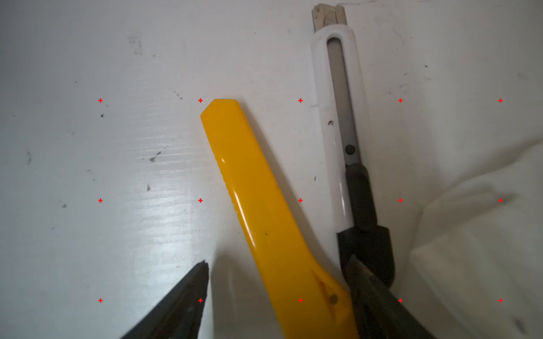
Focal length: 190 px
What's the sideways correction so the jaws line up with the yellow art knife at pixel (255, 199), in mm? Probably 11mm left.
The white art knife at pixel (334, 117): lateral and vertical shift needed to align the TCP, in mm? Move 34mm right and 62mm up.
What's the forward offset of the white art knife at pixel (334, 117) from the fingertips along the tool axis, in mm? It's 50mm.
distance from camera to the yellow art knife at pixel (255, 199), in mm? About 97mm from the camera.
